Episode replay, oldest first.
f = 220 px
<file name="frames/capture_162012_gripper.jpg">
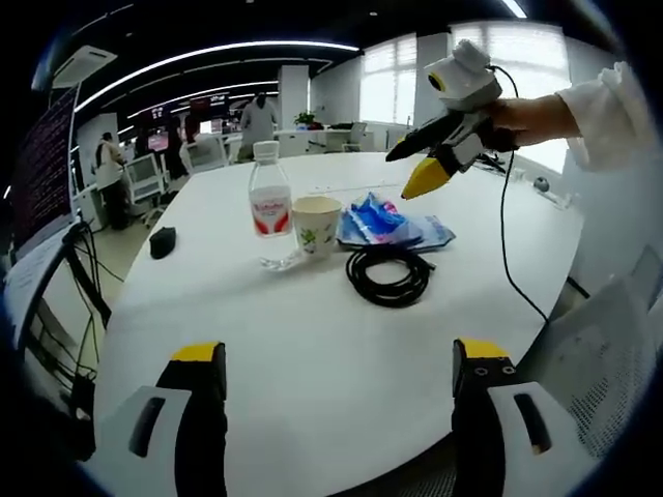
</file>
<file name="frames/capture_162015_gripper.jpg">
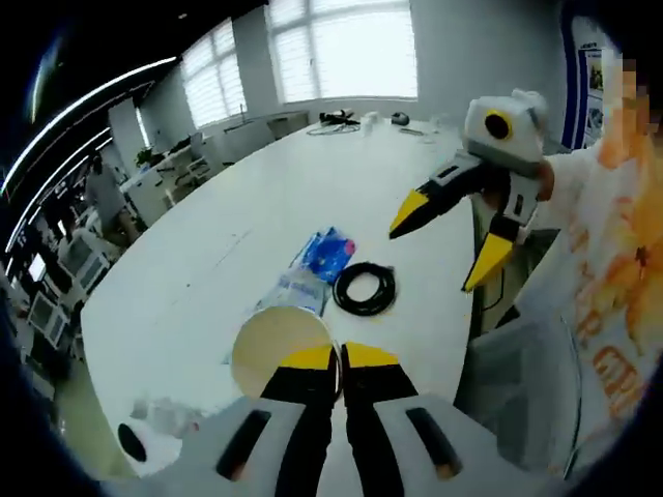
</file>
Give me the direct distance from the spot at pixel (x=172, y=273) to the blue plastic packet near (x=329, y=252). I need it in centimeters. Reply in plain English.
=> It's about 46.1cm.
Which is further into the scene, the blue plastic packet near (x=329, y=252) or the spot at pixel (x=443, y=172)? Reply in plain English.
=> Probably the blue plastic packet near (x=329, y=252).
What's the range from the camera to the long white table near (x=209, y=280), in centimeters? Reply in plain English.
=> 45.8cm or so.
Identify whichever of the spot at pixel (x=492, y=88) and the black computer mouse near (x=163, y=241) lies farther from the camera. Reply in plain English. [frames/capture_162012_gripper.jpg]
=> The black computer mouse near (x=163, y=241) is more distant.
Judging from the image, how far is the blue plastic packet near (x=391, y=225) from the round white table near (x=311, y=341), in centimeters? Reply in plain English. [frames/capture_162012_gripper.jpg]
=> Estimated: 23.5cm.
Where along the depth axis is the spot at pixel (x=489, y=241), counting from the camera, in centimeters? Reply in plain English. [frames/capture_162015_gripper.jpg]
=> It's about 13.8cm away.
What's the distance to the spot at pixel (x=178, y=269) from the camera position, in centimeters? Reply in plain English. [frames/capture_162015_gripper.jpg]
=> 50.0cm or so.
